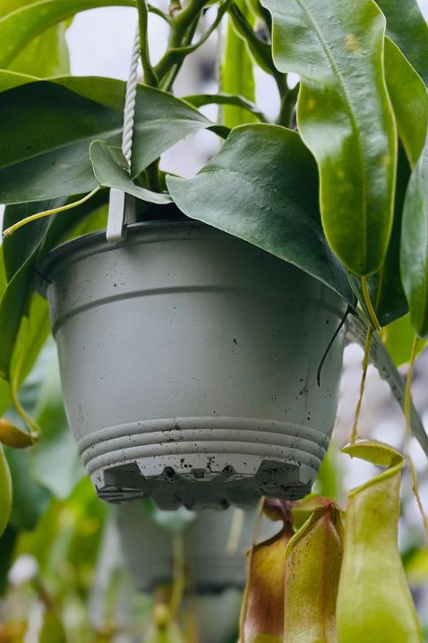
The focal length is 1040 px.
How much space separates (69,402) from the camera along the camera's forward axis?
645mm

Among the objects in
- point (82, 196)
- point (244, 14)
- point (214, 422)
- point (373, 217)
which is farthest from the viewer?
point (244, 14)

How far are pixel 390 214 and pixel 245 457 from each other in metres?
0.18

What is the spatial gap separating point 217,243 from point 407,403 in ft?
0.54

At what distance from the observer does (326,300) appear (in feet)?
2.03

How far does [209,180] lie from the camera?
564mm

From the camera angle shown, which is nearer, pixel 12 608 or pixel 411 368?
pixel 411 368

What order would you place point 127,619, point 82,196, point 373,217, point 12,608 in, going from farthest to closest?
point 127,619 > point 12,608 > point 82,196 > point 373,217

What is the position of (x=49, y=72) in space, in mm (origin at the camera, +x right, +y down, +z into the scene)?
(-130, -196, 825)

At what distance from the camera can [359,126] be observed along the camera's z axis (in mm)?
489

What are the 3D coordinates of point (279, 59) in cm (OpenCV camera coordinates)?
(3, -13, 53)

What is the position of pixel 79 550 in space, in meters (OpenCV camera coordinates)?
(-0.20, 0.34, 1.51)

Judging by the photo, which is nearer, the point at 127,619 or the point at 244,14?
the point at 244,14

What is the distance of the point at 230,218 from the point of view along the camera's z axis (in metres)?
0.54

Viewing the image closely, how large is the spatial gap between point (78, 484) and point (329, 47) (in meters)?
0.77

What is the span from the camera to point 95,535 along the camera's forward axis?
4.92 ft

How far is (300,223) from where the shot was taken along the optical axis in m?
0.55

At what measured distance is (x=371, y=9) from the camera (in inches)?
21.0

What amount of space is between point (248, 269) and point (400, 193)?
0.34 ft

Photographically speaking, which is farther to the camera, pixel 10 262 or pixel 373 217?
pixel 10 262

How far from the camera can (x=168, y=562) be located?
1.22m

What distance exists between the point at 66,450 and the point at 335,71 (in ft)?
2.05

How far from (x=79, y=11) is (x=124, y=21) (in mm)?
1366
